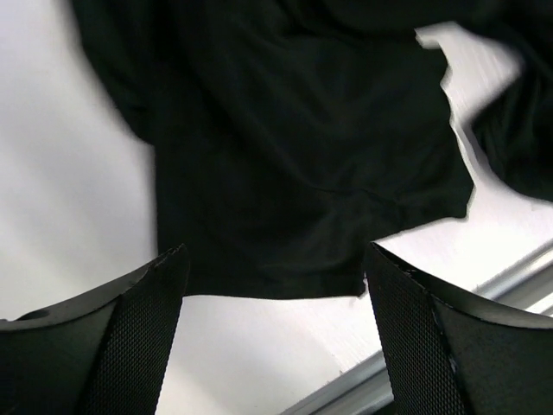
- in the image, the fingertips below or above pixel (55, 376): Above.
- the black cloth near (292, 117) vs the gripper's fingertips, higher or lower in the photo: Higher.
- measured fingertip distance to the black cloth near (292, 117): 8.8 cm.
